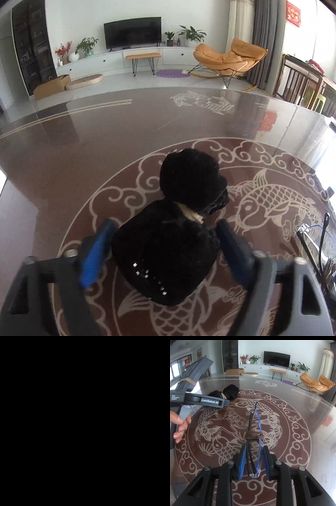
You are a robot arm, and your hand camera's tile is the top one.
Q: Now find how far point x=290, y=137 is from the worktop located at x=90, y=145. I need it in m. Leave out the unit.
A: 0.301
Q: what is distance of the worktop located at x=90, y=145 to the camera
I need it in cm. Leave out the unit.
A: 17.6
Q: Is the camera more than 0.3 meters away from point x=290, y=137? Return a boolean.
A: false
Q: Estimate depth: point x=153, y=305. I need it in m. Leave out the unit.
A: 0.074
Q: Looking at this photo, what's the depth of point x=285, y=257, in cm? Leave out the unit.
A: 9.0
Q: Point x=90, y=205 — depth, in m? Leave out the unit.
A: 0.122
